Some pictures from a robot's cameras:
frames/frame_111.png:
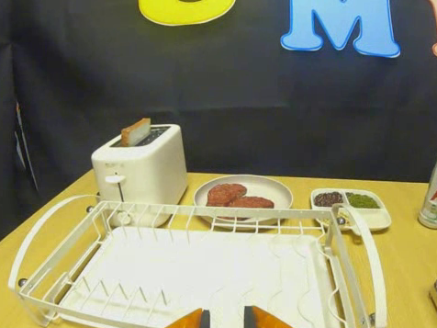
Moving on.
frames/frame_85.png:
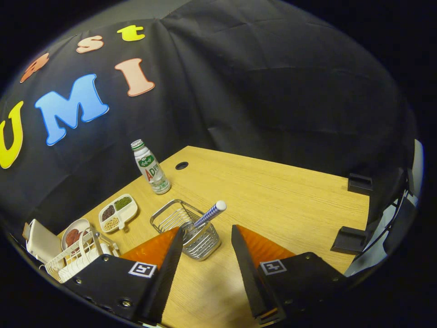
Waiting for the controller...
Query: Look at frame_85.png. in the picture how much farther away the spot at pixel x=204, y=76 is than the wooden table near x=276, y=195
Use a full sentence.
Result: The camera's distance to the spot at pixel x=204, y=76 is greater than its distance to the wooden table near x=276, y=195 by 39.2 centimetres.
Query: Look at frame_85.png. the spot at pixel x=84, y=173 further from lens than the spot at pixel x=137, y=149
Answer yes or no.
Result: Yes
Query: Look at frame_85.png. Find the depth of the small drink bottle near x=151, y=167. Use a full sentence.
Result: The camera sees the small drink bottle near x=151, y=167 at a depth of 39.7 centimetres.
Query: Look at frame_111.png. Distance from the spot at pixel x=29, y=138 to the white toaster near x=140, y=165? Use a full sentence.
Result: distance from the white toaster near x=140, y=165 to the spot at pixel x=29, y=138 is roughly 66.6 centimetres
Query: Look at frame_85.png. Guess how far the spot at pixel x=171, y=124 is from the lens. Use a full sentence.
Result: The image puts the spot at pixel x=171, y=124 at a depth of 83.0 centimetres.
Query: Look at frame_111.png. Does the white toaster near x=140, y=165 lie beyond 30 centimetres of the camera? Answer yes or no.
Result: Yes
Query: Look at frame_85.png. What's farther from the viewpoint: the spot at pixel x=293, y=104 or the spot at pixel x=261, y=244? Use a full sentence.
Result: Between the spot at pixel x=293, y=104 and the spot at pixel x=261, y=244, the object deeper in the scene is the spot at pixel x=293, y=104.
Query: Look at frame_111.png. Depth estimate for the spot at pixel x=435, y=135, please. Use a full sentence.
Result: The camera sees the spot at pixel x=435, y=135 at a depth of 76.1 centimetres.
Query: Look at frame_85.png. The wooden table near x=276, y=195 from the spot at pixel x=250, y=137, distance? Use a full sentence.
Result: Measured in 3D, the distance from the wooden table near x=276, y=195 to the spot at pixel x=250, y=137 is 56.8 centimetres.
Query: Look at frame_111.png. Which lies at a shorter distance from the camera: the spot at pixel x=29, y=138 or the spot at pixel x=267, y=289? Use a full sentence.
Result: Out of the spot at pixel x=29, y=138 and the spot at pixel x=267, y=289, closest to the camera is the spot at pixel x=267, y=289.
